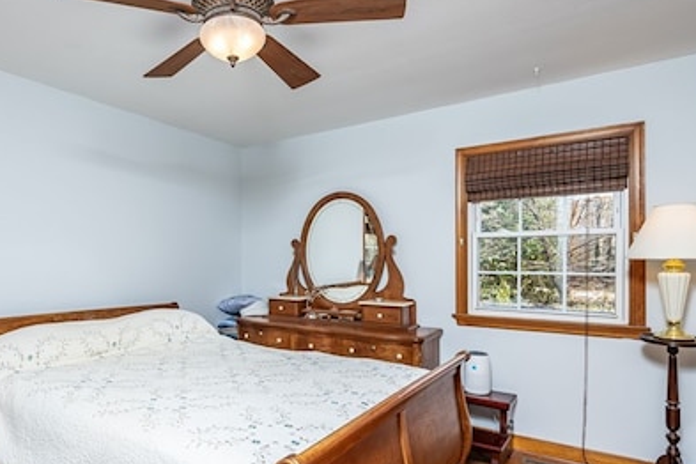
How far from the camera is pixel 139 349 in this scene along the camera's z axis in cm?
279

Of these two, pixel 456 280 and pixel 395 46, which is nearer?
pixel 395 46

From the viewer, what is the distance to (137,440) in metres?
1.49

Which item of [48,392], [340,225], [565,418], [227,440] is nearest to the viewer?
[227,440]

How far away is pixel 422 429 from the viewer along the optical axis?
6.62 feet

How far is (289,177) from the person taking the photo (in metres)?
4.50

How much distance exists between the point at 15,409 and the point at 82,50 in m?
1.96

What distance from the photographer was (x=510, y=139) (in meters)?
3.64

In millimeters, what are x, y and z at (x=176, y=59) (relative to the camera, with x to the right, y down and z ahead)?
(-757, -748, 1975)

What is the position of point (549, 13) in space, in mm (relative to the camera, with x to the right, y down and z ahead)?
(932, -1041, 2558)

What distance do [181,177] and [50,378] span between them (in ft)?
7.57

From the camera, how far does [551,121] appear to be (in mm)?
3540

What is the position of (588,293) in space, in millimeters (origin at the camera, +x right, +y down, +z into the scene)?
(1565, 431, 3465)

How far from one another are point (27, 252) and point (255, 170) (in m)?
2.40

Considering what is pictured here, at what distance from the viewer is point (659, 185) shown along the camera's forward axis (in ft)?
10.8

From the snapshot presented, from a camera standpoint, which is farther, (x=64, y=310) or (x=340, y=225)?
(x=340, y=225)

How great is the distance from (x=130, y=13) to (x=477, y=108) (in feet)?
8.31

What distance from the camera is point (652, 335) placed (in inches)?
116

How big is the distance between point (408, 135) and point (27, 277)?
3036 millimetres

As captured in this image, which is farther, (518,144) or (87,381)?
(518,144)

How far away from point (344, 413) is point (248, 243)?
3.09 m

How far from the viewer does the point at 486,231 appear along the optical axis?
377 centimetres

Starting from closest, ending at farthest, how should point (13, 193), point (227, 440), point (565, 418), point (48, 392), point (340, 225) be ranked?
point (227, 440) → point (48, 392) → point (13, 193) → point (565, 418) → point (340, 225)
